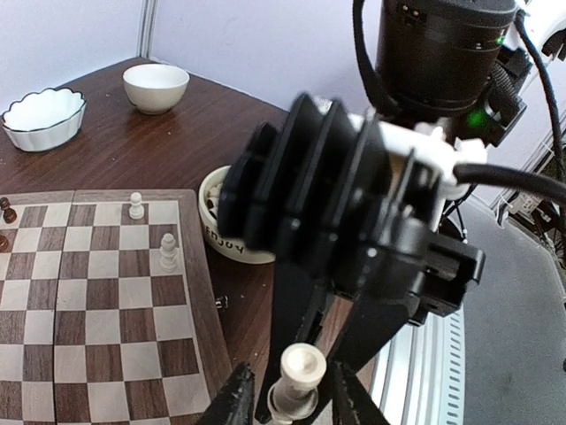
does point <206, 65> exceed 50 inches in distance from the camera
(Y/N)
N

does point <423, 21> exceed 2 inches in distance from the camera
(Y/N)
Y

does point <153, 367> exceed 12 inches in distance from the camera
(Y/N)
N

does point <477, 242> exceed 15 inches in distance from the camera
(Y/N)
Y

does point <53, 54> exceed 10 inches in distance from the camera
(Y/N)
Y

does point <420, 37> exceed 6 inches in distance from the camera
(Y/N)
N

